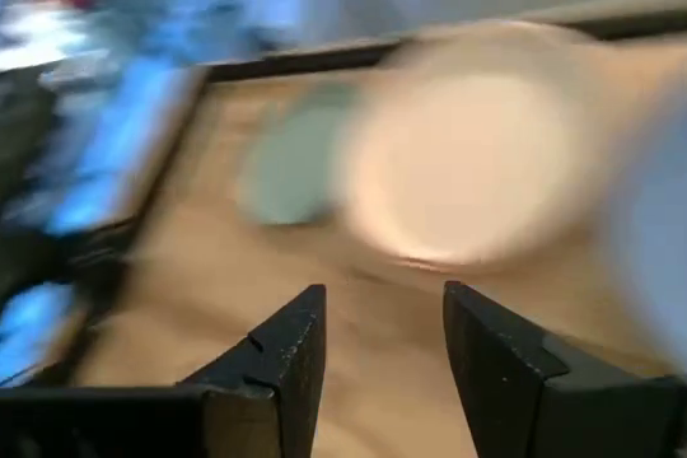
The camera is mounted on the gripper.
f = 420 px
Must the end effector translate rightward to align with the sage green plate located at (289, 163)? no
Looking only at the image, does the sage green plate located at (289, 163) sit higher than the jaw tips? yes
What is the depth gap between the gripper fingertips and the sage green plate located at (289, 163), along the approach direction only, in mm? approximately 397 mm
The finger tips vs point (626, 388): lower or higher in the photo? higher
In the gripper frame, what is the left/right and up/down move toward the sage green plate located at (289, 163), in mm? 81 mm left / 44 mm down
